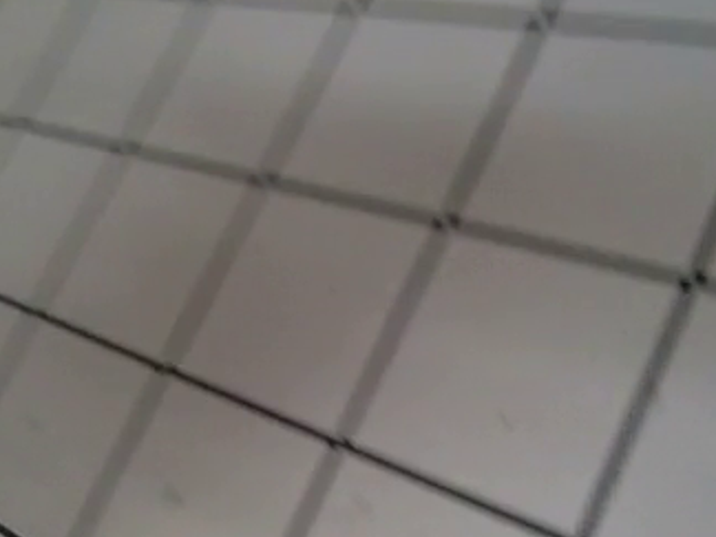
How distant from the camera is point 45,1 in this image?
0.57 metres

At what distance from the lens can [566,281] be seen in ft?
1.08

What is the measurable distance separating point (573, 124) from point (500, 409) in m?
0.12

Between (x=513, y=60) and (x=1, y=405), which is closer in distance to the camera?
(x=513, y=60)

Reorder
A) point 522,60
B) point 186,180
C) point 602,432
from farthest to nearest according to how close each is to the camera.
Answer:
1. point 186,180
2. point 522,60
3. point 602,432

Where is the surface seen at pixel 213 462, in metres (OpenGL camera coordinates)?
(-0.061, -0.081, -0.357)

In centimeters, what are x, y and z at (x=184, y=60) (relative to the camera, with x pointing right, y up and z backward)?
(-9.4, 11.1, -48.2)

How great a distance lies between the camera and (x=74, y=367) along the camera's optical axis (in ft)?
1.36

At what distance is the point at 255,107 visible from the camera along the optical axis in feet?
1.45

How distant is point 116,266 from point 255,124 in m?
0.10

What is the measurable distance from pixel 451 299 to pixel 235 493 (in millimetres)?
117

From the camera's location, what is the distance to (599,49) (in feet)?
1.21

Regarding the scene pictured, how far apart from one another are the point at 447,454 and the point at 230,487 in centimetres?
9.3

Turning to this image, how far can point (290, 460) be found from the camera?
342 millimetres

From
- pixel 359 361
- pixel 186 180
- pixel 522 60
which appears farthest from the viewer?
pixel 186 180

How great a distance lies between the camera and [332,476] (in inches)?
13.05

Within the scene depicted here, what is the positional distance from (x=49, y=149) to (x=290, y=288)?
0.20m

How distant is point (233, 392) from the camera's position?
36.9 centimetres

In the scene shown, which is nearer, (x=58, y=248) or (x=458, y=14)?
(x=458, y=14)

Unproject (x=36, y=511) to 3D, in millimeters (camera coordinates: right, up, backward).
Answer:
(-148, -111, -385)

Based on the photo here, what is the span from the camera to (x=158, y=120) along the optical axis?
1.539 feet

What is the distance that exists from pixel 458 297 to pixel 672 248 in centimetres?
7.9

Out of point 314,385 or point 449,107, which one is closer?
point 314,385
